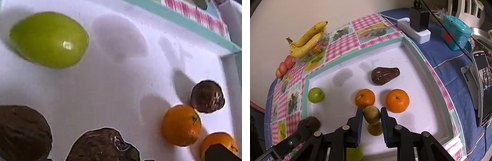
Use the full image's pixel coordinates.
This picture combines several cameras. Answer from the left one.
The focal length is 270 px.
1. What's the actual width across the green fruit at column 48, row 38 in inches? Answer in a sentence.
That'd be about 1.4 inches.
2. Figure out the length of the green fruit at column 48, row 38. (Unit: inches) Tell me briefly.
around 2.0 inches
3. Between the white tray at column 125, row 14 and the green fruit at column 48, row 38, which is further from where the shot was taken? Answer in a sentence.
The white tray lies farther out.
